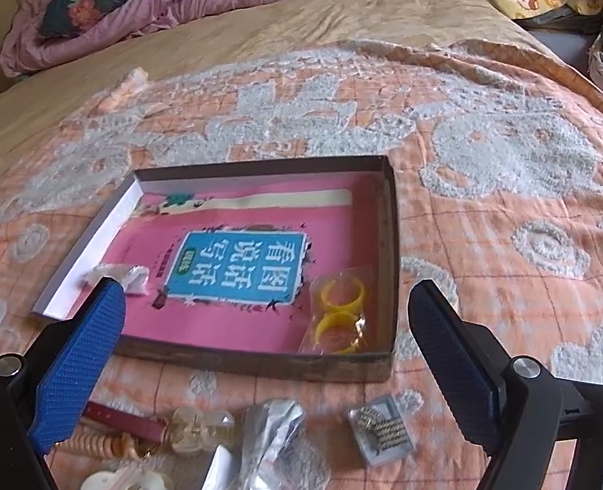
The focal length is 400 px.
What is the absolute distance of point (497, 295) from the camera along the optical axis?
28.4 cm

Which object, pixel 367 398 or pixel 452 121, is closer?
pixel 367 398

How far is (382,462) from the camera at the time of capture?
0.712 feet

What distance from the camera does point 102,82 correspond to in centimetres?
94.1

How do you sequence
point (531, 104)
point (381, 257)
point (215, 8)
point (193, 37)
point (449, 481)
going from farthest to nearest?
point (215, 8), point (193, 37), point (531, 104), point (381, 257), point (449, 481)

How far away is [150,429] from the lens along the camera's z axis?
237 millimetres

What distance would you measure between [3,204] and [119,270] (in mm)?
369

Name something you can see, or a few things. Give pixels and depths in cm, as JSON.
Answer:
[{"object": "crumpled silver bag", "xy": [270, 447], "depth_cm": 22.1}, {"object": "small square packet", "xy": [381, 427], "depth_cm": 22.4}]

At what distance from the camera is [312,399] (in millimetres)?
265

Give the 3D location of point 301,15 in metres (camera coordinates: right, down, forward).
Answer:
(0.010, -0.680, 1.046)

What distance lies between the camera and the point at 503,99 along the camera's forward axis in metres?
0.514

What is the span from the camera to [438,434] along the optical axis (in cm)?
22.7

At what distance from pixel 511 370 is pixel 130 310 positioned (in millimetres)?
329

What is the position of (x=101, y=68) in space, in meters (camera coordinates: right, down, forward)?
(-0.641, -0.550, 1.064)

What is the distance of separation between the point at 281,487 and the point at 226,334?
0.130 meters

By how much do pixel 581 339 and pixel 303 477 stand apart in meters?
0.220

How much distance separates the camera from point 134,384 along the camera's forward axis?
283 millimetres

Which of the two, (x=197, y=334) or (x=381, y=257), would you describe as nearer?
(x=197, y=334)
